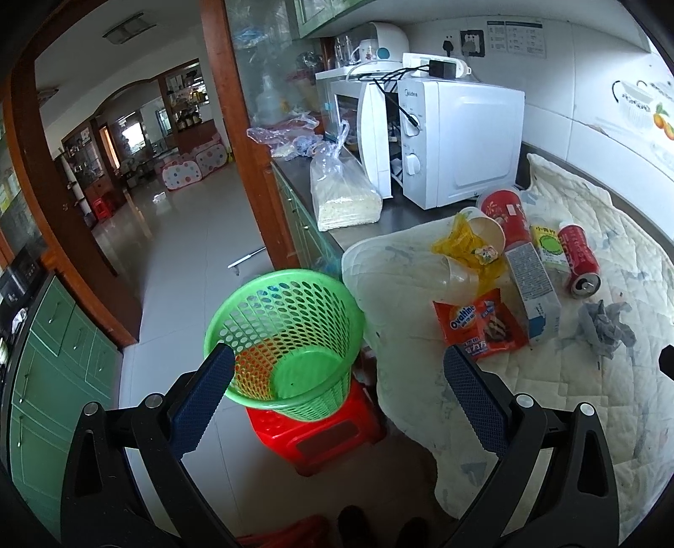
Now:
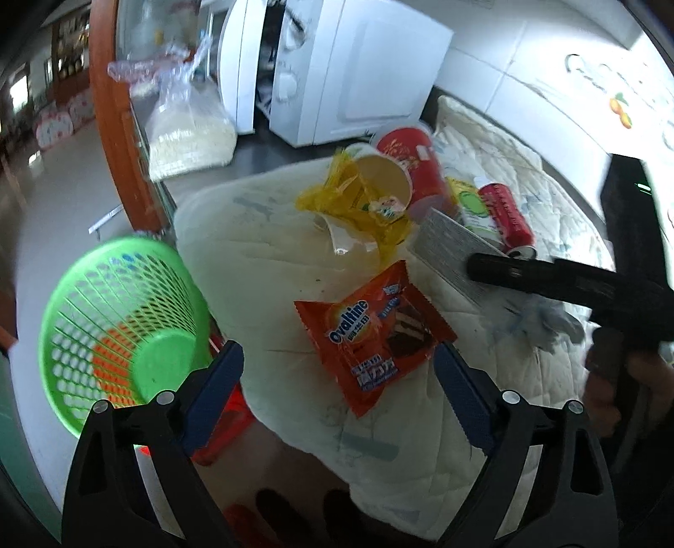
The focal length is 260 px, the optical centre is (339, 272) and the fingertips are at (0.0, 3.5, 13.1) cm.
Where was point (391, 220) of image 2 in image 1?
[489, 261]
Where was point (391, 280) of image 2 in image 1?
[489, 298]
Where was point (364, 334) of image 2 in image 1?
[470, 324]
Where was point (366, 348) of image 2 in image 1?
[471, 332]
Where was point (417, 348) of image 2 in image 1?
[500, 339]
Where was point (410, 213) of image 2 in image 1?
[504, 256]
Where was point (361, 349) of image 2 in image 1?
[468, 332]
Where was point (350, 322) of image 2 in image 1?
[464, 316]
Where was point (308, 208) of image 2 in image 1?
[438, 252]
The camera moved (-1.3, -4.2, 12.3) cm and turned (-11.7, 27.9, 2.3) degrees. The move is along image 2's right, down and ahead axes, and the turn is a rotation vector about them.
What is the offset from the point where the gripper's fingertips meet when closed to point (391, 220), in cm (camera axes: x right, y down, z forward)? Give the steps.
Same point in image 1: (489, 261)
Lens distortion: too large to triangulate
Depth by eye ~ 19.9 cm
Right of the camera ~ 4.1 cm
Down from the camera ~ -4.1 cm
From the fingertips = (right, down, depth) - fingertips = (4.1, -4.1, 19.9) - (0.0, 3.5, 13.1) = (4.1, -7.6, 6.8) cm
Would closing now pinch that exact spot? no
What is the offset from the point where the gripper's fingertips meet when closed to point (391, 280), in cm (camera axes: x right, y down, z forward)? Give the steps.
Same point in image 1: (489, 298)
Lens distortion: too large to triangulate
Depth by eye ~ 19.4 cm
Right of the camera = (x - centre x) * depth / focal length = (391 - 339) * 19.4 / 260 = 3.9 cm
Down from the camera = (y - centre y) * depth / focal length = (280 - 272) * 19.4 / 260 = 0.6 cm
From the fingertips = (right, down, depth) - fingertips = (3.9, 0.6, 19.4) - (0.0, 3.5, 13.1) = (3.9, -2.9, 6.3) cm
Would closing now pinch that exact spot? no
